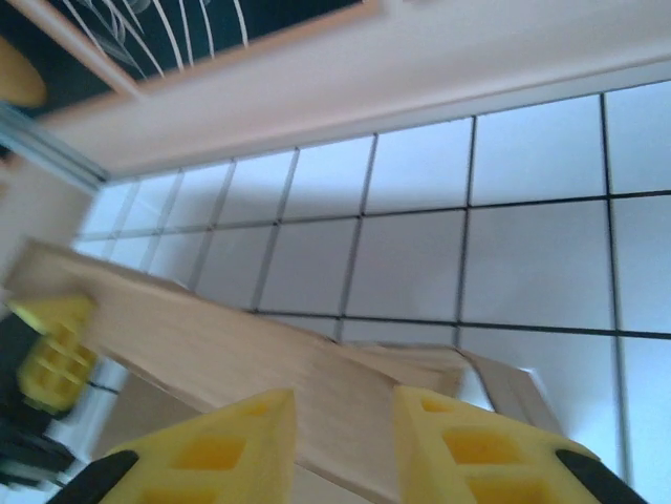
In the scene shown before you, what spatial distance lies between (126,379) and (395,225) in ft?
1.11

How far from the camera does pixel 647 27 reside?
1.024 ft

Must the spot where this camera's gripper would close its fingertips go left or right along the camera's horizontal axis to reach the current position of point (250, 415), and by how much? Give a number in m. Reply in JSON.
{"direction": "left", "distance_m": 0.018}

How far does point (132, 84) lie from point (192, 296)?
403 millimetres

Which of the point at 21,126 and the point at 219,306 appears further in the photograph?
the point at 21,126

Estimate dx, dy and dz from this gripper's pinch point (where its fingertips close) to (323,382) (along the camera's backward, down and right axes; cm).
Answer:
(-6.8, 1.5, -0.7)

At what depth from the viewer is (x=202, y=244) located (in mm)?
492

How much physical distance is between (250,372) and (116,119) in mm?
535

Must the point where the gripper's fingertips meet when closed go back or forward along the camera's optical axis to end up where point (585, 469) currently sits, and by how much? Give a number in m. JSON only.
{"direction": "back", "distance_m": 0.035}

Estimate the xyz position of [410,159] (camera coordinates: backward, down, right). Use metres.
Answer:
(-0.396, -0.093, 0.072)

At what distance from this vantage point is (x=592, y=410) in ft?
0.81

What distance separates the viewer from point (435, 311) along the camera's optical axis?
1.054ft

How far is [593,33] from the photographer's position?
32.3cm

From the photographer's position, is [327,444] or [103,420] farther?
[103,420]

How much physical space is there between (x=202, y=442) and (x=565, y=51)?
1.315ft

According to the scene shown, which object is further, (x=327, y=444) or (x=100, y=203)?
(x=100, y=203)

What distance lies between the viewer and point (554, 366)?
0.876 ft

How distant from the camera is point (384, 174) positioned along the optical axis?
15.90 inches

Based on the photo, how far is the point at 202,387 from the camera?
0.606 ft

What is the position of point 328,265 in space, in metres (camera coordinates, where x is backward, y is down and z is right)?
(-0.389, 0.008, -0.006)

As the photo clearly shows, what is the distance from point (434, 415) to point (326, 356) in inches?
3.69

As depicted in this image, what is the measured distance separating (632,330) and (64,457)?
0.35 m

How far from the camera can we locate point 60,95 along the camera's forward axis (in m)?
0.55

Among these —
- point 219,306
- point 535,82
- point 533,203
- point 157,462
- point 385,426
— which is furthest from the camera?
point 535,82

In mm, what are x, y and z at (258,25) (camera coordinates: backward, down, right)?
(-389, -218, -73)

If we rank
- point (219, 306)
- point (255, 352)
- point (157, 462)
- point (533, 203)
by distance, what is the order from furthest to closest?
point (533, 203)
point (219, 306)
point (255, 352)
point (157, 462)

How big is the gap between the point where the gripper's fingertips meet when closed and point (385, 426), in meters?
0.06
